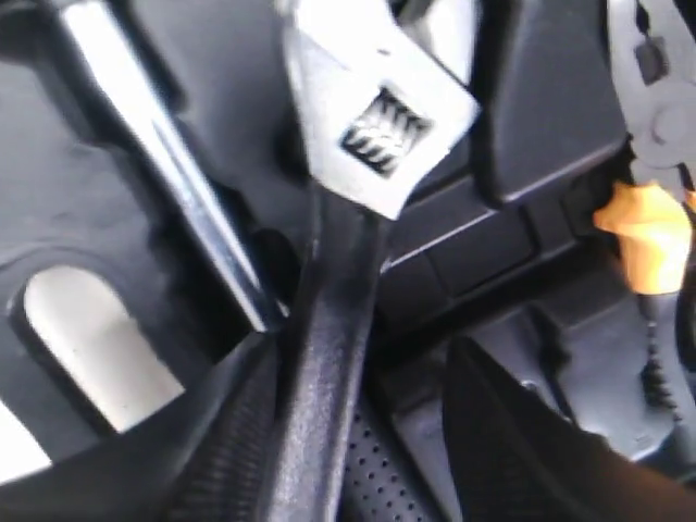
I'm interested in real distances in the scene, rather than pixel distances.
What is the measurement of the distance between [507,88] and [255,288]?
7.4 centimetres

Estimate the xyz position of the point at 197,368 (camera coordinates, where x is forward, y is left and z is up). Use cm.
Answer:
(13.0, 3.6, -3.1)

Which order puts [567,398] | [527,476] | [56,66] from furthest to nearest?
[567,398], [56,66], [527,476]

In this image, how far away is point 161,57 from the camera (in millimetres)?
110

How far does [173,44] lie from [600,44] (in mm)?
92

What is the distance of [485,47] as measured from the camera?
0.120 meters

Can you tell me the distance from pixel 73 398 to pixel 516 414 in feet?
0.336

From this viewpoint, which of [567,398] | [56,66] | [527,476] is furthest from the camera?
[567,398]

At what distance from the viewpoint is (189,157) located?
0.383 ft

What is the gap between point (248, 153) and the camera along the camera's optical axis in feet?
0.389

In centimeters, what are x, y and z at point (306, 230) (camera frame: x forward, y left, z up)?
(12.6, 1.0, 0.3)

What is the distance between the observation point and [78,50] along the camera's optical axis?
0.353ft

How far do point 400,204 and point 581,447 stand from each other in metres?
0.062

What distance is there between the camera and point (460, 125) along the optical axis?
119 mm

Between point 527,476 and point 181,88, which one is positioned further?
point 181,88

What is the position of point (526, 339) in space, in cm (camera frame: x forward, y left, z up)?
(14.7, -4.9, -2.7)

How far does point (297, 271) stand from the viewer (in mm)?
132

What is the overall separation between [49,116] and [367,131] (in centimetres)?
6.4

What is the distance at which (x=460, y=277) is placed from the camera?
15.1cm

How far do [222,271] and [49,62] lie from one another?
0.055 m

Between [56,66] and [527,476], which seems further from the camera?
[56,66]

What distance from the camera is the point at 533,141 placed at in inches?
4.83
